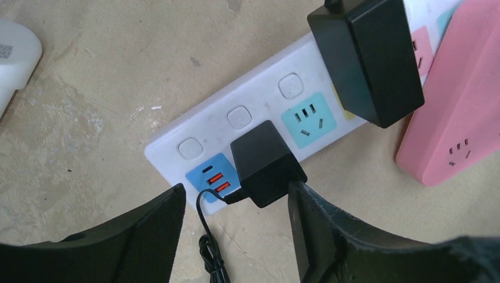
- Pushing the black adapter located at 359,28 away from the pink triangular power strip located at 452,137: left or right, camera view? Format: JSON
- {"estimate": "left"}
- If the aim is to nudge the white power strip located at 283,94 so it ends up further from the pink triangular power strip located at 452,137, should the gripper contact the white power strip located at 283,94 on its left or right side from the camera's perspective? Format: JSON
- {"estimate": "right"}
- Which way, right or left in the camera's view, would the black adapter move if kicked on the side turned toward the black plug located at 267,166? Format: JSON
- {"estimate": "right"}
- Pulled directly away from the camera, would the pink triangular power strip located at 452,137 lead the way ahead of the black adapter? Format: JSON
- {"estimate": "yes"}
